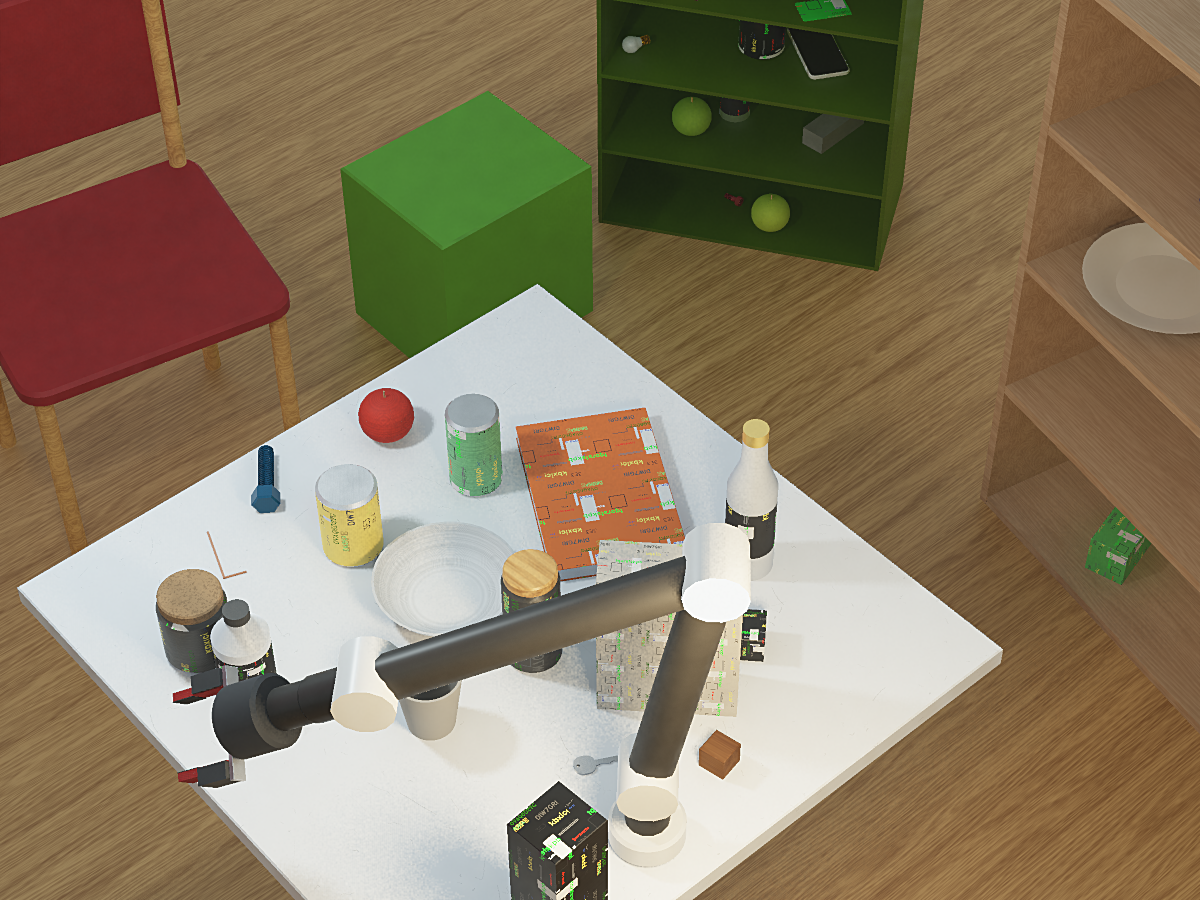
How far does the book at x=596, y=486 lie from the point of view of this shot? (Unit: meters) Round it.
The book at x=596, y=486 sits about 2.9 m away.
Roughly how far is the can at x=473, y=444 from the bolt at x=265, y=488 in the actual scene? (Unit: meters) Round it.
Close to 0.3 m.
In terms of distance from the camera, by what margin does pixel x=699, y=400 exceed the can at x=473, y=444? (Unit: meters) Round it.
Approximately 1.3 m.
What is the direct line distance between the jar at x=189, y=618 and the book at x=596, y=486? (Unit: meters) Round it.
That's roughly 0.5 m.
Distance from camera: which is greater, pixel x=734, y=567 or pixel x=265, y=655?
I'd go with pixel x=265, y=655.
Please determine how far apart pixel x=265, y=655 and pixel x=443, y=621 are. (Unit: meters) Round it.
Around 0.2 m.
